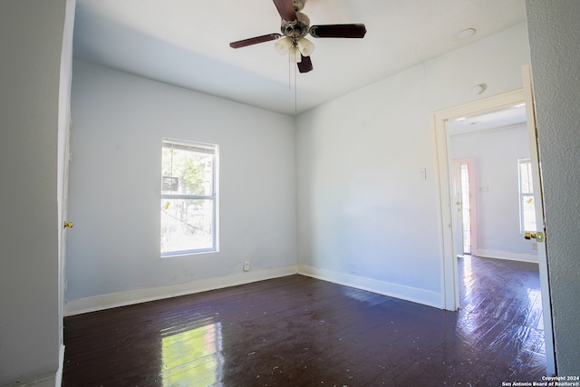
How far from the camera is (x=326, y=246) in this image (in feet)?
14.0

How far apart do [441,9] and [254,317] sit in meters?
3.24

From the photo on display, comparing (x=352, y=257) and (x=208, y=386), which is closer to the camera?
(x=208, y=386)

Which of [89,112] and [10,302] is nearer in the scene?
[10,302]

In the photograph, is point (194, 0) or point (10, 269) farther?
point (194, 0)

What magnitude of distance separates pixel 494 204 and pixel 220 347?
20.1ft

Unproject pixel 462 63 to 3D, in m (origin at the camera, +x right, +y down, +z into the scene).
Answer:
(1.78, -1.34, 2.85)

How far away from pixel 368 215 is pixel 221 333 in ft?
7.49

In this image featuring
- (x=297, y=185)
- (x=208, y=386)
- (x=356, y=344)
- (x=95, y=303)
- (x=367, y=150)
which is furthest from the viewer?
(x=297, y=185)

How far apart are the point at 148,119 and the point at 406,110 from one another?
3.16 metres

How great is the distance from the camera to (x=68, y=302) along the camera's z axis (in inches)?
111

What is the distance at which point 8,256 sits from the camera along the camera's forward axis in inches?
37.1

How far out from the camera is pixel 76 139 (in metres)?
2.95

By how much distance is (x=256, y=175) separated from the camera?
4.36 meters

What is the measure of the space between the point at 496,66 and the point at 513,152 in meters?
3.90

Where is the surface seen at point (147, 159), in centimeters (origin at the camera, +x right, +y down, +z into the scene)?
(-176, -42, 339)

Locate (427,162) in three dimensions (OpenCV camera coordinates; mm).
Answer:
(1541, -346, 3090)

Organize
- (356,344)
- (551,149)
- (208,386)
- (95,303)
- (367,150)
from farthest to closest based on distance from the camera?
1. (367,150)
2. (95,303)
3. (356,344)
4. (208,386)
5. (551,149)

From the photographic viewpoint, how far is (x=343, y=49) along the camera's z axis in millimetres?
2836

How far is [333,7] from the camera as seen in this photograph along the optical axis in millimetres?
2254

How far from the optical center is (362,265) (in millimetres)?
3736

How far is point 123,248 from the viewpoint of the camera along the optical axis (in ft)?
10.4

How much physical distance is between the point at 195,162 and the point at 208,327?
2222 mm
